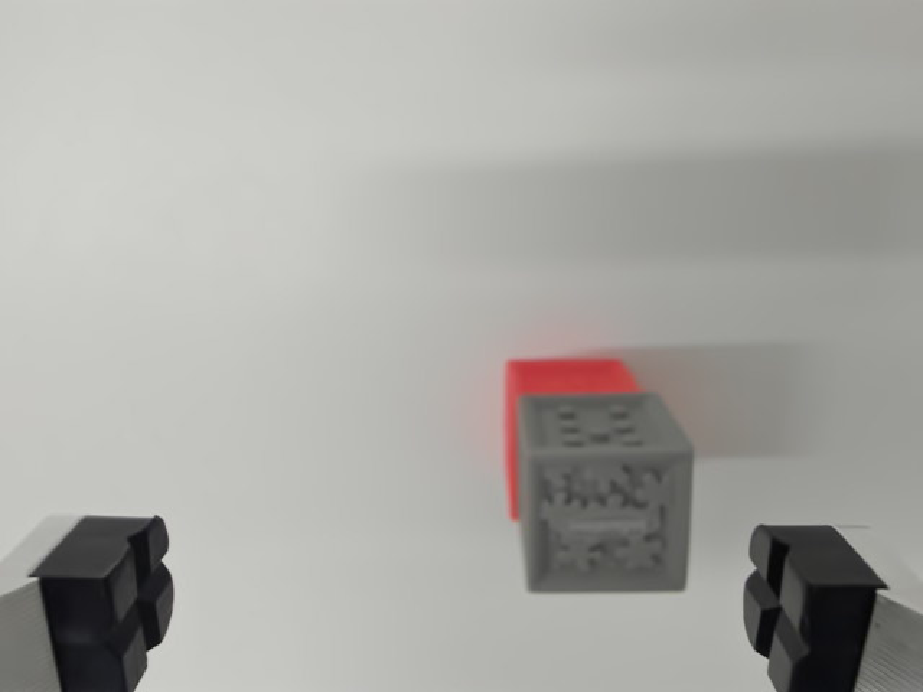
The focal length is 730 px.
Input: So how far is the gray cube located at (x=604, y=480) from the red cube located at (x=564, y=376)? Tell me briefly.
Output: They're about 8.6cm apart.
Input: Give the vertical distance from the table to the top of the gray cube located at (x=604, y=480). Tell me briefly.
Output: Its top is 10.8cm up.
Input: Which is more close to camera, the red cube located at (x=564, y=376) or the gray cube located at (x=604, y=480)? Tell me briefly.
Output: Looks like the gray cube.
